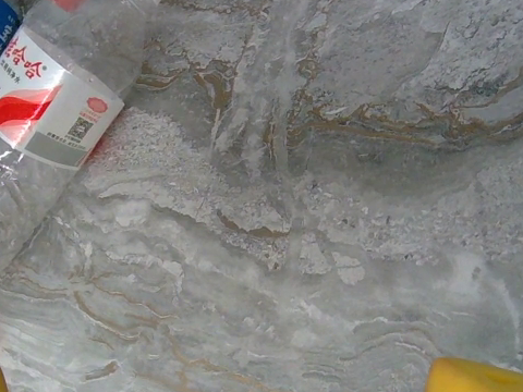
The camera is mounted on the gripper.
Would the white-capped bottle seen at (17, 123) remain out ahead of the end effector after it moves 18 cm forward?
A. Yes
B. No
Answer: B
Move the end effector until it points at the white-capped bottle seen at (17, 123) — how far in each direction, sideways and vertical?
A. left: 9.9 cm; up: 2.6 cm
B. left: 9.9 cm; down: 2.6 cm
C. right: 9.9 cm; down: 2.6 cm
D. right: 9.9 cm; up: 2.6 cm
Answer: A
